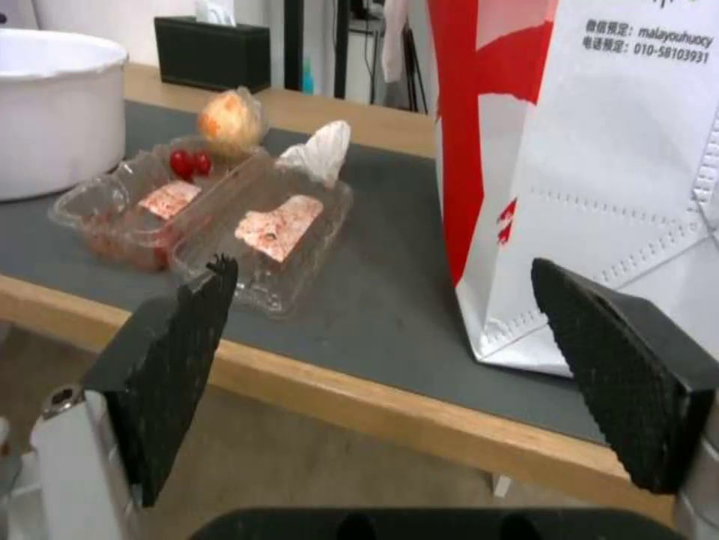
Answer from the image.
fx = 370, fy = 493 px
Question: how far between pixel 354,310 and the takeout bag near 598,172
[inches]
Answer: 7.1

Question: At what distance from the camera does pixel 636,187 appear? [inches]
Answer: 8.1

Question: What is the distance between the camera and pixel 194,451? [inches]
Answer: 43.4

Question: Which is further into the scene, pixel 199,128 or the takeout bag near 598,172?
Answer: pixel 199,128

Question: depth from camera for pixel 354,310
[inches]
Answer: 11.7

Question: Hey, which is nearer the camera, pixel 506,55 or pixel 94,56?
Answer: pixel 506,55

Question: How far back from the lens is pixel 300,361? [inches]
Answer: 10.0

